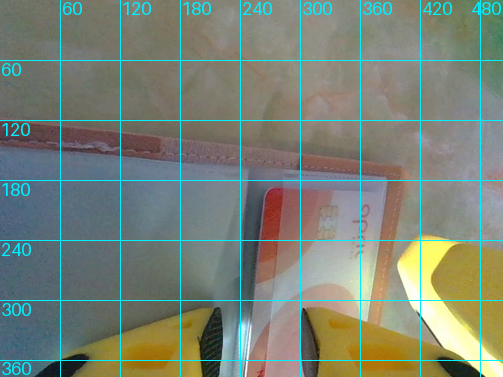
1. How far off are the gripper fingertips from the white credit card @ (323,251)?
2.7 centimeters
